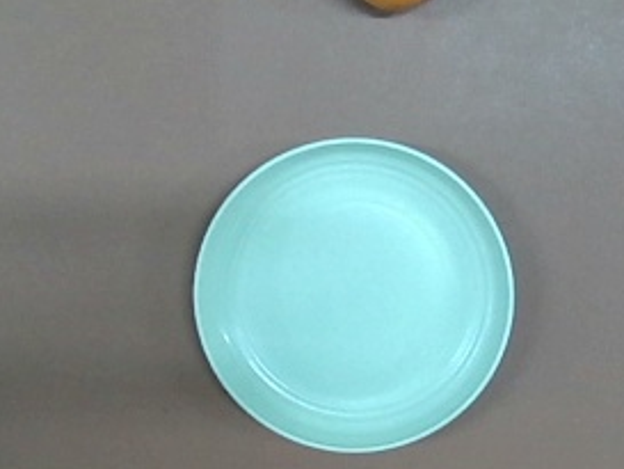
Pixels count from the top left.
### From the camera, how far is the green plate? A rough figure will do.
About 56 cm from the camera.

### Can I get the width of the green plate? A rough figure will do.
Close to 20 cm.

